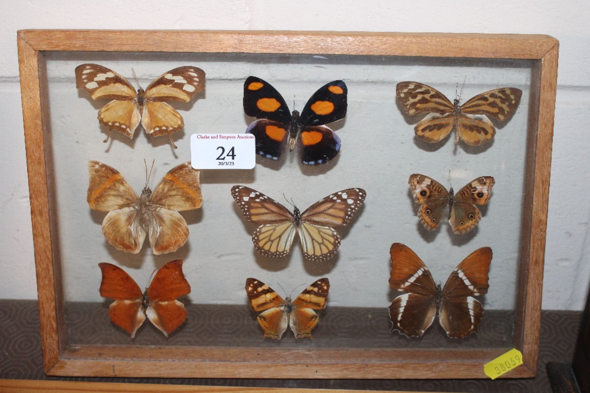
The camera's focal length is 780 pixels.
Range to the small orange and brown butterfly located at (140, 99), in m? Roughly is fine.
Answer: Approx. 0.52 metres
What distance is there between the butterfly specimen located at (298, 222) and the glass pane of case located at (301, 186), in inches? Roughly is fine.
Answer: Approx. 1 inch
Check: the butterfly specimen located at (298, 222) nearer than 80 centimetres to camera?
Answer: Yes
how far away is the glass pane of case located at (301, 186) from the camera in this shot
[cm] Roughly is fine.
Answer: Approx. 54 centimetres
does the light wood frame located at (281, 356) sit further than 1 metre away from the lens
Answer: No
